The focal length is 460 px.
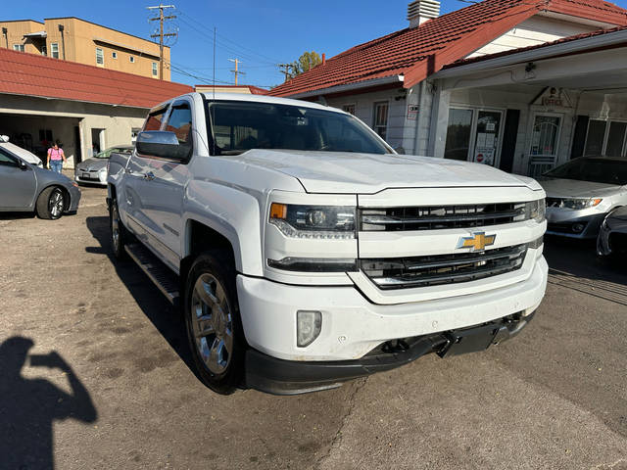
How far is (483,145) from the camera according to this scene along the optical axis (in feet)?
35.9

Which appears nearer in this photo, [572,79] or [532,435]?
[532,435]

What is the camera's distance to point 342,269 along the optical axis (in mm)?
2238

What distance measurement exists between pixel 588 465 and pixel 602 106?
12650 mm

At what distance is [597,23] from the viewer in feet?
38.1

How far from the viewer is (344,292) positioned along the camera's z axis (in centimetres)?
222

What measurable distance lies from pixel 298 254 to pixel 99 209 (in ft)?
34.0

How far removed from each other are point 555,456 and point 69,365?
10.3ft

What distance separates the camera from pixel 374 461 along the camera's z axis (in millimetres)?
2404

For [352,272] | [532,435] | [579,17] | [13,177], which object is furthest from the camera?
[579,17]

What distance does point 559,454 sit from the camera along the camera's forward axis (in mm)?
2490

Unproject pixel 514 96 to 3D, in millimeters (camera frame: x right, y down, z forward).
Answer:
(4749, -3270, 10930)

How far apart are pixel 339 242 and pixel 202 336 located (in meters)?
1.32

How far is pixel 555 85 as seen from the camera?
10.6 meters

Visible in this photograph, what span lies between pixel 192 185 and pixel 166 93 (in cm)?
2583

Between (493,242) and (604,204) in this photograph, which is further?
(604,204)

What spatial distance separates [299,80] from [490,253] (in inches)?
579

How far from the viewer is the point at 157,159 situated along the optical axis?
409cm

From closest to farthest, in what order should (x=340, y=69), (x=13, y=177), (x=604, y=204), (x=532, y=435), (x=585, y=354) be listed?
(x=532, y=435)
(x=585, y=354)
(x=604, y=204)
(x=13, y=177)
(x=340, y=69)

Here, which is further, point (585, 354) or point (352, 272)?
point (585, 354)

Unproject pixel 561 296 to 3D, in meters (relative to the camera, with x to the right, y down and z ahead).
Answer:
(2.76, 0.68, 5.14)

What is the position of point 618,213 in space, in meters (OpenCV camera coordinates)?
(4.14, -0.29, 6.29)

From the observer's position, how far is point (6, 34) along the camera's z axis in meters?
40.0
